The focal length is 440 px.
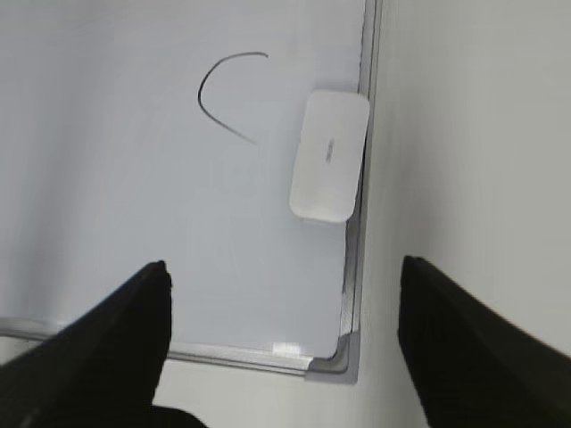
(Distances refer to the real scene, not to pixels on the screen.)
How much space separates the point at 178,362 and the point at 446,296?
1.244ft

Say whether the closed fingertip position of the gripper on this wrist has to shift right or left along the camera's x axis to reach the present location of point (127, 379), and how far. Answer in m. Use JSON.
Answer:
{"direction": "left", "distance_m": 0.031}

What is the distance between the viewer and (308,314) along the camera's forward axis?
0.412 m

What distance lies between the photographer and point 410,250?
419 mm

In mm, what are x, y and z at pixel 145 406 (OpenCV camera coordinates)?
(-33, 48, 102)

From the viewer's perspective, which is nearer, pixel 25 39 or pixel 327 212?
pixel 327 212

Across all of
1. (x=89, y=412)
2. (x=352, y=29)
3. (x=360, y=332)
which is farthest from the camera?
(x=352, y=29)

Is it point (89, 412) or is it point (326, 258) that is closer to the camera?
point (89, 412)

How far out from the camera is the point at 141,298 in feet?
0.314

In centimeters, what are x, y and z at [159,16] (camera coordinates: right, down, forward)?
(-14.4, -20.4, 49.6)

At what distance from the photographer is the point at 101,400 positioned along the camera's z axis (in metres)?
0.076

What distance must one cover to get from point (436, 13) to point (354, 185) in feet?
0.680

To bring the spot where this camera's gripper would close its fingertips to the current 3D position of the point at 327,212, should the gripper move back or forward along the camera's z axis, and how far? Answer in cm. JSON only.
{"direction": "forward", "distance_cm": 29.2}

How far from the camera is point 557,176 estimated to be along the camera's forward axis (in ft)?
1.371

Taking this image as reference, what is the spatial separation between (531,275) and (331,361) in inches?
7.80

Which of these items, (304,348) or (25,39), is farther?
(25,39)

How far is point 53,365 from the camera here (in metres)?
0.071

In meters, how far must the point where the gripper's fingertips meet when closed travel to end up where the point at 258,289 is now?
0.310

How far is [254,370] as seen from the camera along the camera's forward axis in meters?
0.413

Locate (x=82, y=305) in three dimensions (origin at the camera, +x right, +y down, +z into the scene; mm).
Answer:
(-205, 108, 442)

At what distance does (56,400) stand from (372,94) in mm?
430

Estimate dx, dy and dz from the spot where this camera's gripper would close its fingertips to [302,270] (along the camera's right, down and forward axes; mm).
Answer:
(16, 45, 298)

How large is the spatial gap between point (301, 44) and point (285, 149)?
11.8 centimetres

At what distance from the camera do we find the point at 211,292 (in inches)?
16.83

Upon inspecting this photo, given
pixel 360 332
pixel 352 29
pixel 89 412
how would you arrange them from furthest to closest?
pixel 352 29
pixel 360 332
pixel 89 412

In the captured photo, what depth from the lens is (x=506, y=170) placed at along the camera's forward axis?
0.424 meters

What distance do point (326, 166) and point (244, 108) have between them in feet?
0.363
